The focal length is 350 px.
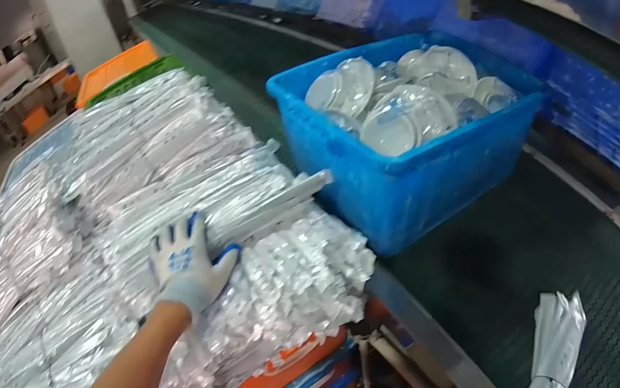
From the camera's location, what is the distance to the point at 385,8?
1280mm

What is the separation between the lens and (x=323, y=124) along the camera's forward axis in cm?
57.5

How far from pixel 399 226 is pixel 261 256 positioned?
0.27 m

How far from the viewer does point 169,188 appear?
630mm

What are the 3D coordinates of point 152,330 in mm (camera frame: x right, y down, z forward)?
(-191, 152, 362)

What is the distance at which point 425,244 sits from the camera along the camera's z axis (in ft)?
2.43

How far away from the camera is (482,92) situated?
2.203 ft

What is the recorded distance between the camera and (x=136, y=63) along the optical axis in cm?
128.7

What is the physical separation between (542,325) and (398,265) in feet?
1.08

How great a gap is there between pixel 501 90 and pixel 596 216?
44.0cm

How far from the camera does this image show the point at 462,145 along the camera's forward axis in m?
0.55

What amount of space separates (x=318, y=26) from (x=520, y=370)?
213.8 cm

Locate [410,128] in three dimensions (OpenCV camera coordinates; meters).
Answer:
(0.162, -0.113, 0.558)

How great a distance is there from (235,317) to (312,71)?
0.55 meters

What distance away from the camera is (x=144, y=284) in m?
0.48

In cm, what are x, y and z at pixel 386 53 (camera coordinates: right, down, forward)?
(17.9, -35.6, 80.8)

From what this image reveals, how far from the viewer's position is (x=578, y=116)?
0.72 m
